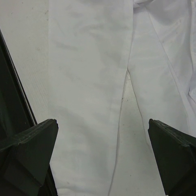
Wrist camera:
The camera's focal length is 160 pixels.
For this image, determine the depth of point 60,144.
The camera is 0.336 m from point 60,144.
Work out how far the white garment @ 87,61 is from the camera's viewpoint.
The depth is 0.323 m.
how much behind point 187,182 is point 172,51
The gap is 0.199 m.
